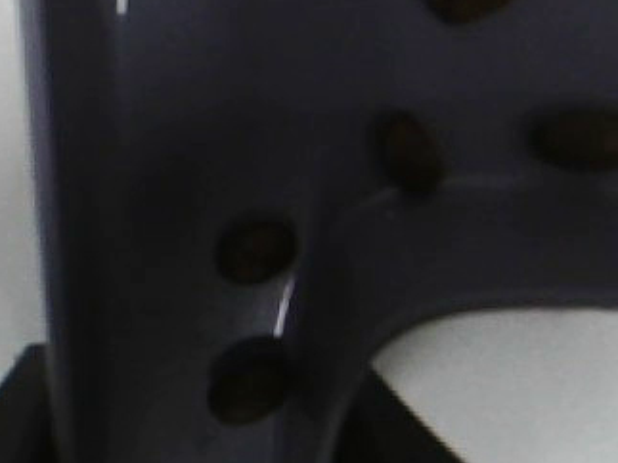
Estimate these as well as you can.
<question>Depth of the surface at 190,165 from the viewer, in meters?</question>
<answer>Around 0.104m.</answer>
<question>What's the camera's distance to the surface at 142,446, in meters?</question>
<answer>Around 0.118m.</answer>
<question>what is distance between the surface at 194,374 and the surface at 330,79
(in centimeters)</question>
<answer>Around 4.0cm.</answer>
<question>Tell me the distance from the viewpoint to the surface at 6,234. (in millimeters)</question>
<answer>Around 106mm.</answer>
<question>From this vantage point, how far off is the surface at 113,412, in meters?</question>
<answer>Around 0.116m.</answer>
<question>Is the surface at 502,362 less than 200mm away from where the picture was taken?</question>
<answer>Yes.</answer>
